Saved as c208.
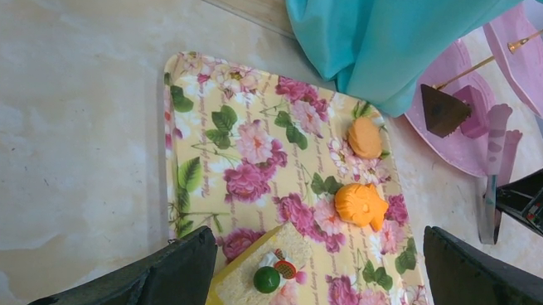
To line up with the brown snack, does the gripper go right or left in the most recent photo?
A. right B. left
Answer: A.
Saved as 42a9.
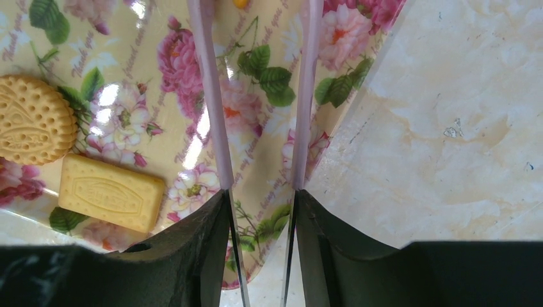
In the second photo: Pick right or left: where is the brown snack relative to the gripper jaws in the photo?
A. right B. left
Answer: B.
